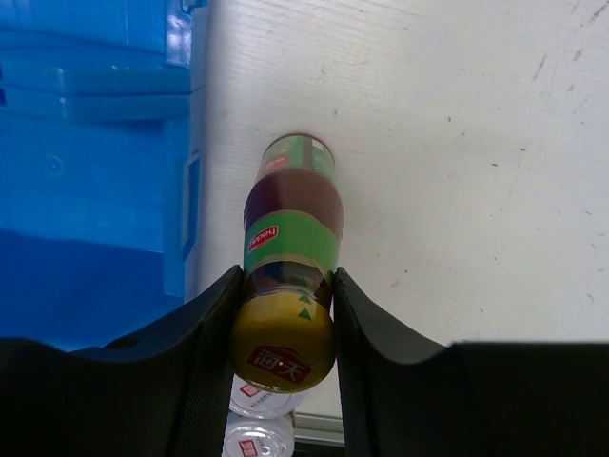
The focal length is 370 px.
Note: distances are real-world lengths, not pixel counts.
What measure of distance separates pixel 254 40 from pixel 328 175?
0.342 ft

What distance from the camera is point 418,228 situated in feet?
0.99

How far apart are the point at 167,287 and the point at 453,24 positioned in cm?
25.8

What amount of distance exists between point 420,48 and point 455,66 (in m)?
0.03

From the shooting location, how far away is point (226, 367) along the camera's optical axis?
106mm

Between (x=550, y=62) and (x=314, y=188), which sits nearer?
(x=314, y=188)

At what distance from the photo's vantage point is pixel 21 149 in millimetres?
269

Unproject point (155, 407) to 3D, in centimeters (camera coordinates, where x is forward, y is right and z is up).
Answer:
(6.1, -2.5, -2.9)

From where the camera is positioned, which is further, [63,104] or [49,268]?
[49,268]

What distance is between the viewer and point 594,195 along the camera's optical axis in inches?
11.42

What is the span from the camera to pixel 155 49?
239 mm

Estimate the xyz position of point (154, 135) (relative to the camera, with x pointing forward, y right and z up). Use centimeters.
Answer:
(26.5, -10.7, 7.0)

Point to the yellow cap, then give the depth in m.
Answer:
(283, 347), 0.112 m

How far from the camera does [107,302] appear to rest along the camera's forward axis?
249mm

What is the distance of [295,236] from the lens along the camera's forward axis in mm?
146

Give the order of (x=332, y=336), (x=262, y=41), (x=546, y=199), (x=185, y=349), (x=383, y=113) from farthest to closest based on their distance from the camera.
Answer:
(x=546, y=199), (x=383, y=113), (x=262, y=41), (x=332, y=336), (x=185, y=349)

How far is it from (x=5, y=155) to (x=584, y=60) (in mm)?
413

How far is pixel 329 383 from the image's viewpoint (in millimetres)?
383
